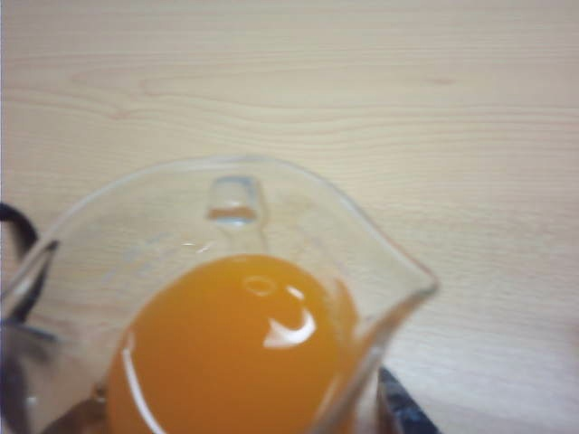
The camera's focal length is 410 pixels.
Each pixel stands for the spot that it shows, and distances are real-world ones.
distance from point (297, 117) to point (481, 296) is roughly 11.9cm
Looking at point (446, 49) and point (223, 159), the camera sits closer to point (223, 159).
The distance between the lens and point (57, 89) is 24.4cm.
The range offset of point (297, 117) beyond point (481, 296) is 7.6cm.
The estimated depth of point (379, 109) from the camera is 20.0cm.
A straight line from point (446, 49) to point (379, 109) would be 7.3cm long.
Seen from the camera, point (506, 148) lies at a depth of 17.1cm.
